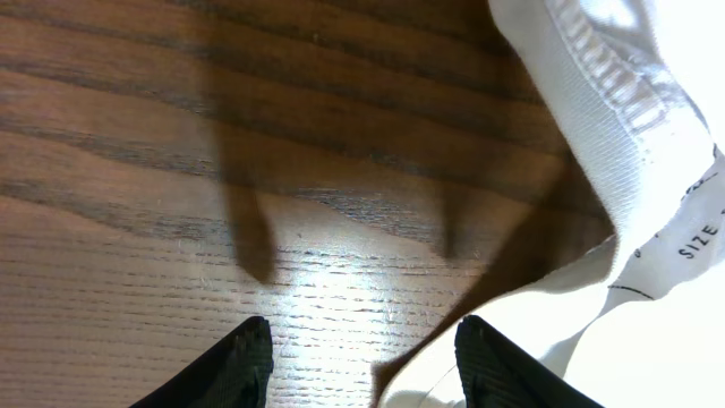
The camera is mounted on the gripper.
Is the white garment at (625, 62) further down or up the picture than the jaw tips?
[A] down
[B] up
B

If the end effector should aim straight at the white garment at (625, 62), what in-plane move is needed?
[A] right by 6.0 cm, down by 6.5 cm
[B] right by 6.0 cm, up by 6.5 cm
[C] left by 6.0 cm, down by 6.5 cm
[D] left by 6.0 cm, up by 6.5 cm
B

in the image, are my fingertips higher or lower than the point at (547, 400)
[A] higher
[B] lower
A

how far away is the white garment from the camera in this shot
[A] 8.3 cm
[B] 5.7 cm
A

